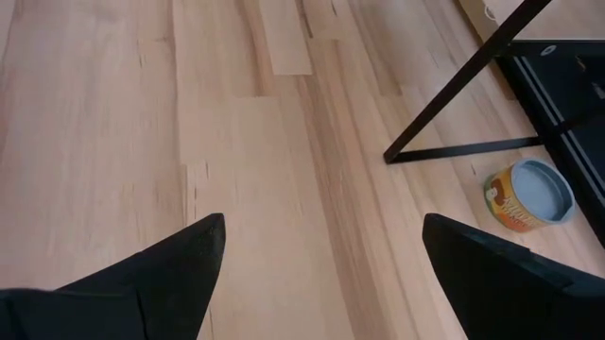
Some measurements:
Suppose someone at the camera is told the can @ (530,199) is leftward of the black shelf leg @ (433,109). Were they told the truth?
A) no B) yes
=> A
If the robot grabbed the black shelf leg @ (433,109) when it meant to grab the can @ (530,199), did it err to the left or right?
A) left B) right
=> A
